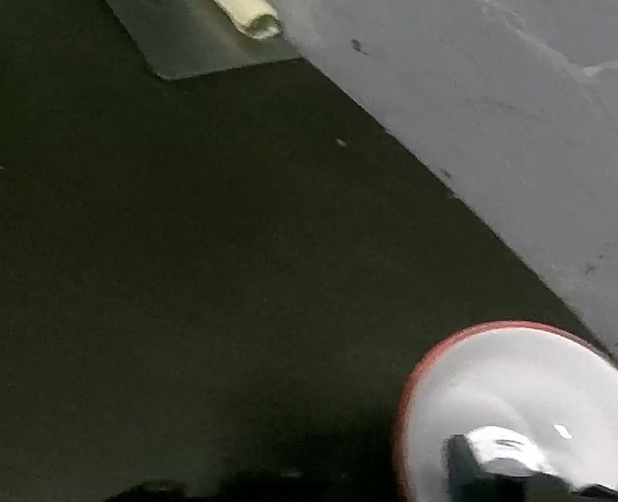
Measured from the camera, the farther of pixel (26, 71) and pixel (229, 386) is pixel (26, 71).
Weighing pixel (220, 437) against pixel (21, 57) for camera distance, the nearer is pixel (220, 437).
Ranking pixel (91, 389) and pixel (410, 450) by depth, the farther comes out as pixel (91, 389).
Pixel (23, 395) appears at a camera distance of 0.17 m.
The straight-line distance between pixel (26, 71) and pixel (220, 437) is 0.23 m.
